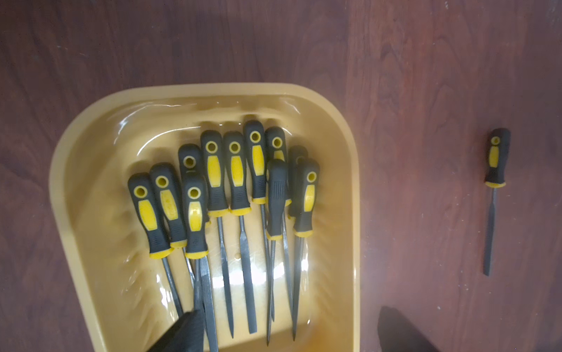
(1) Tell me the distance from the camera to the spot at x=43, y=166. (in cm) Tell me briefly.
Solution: Around 17.3 cm.
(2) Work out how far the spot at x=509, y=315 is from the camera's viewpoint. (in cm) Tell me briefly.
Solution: Roughly 32.2 cm from the viewpoint.
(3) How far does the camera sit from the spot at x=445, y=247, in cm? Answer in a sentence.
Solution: Its depth is about 27.1 cm.
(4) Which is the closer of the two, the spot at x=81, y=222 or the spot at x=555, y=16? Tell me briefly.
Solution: the spot at x=81, y=222
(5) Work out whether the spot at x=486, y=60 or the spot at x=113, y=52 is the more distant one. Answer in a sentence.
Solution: I think the spot at x=486, y=60.
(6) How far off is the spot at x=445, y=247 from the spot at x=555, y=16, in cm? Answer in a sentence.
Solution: They're about 26.6 cm apart.
